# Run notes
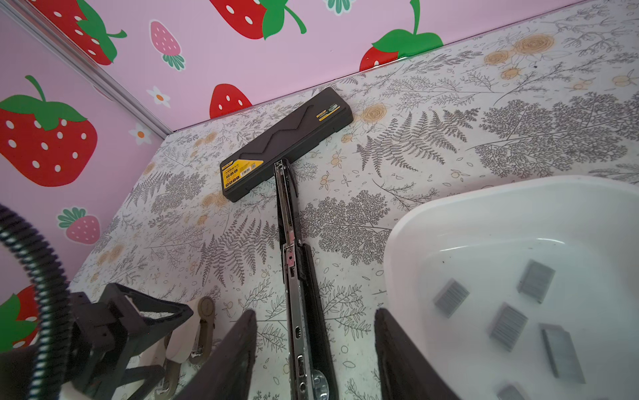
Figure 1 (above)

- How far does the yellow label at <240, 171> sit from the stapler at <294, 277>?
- 21.7cm
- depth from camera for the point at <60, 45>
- 52.5cm
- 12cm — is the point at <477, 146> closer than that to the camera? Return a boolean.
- false
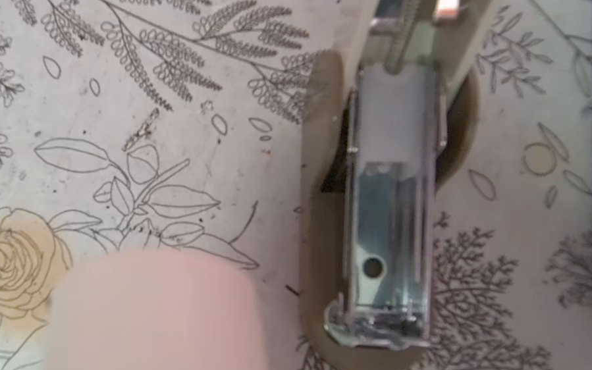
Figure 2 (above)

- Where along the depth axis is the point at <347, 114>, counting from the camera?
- 9.8cm
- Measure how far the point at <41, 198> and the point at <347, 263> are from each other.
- 7.6cm
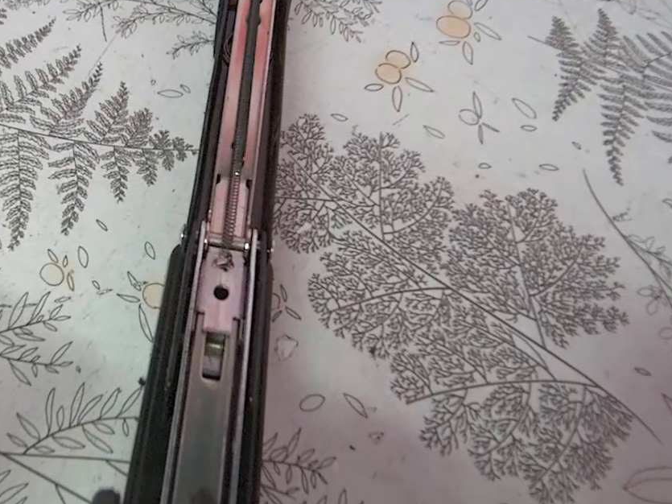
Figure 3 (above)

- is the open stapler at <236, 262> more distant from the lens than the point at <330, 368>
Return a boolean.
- false
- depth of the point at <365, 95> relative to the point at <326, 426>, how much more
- 5.2cm
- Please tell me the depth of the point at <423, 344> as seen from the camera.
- 17.9cm
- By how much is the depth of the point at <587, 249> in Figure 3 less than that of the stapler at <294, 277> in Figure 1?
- 3.2cm
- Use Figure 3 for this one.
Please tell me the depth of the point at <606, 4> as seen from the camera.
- 26.0cm
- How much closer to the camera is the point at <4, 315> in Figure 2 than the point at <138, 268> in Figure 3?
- 6.8cm
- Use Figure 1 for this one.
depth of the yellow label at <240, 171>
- 38.5cm
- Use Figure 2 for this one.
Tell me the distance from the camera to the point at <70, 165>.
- 10.5cm
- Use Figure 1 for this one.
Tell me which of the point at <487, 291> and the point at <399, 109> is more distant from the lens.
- the point at <399, 109>
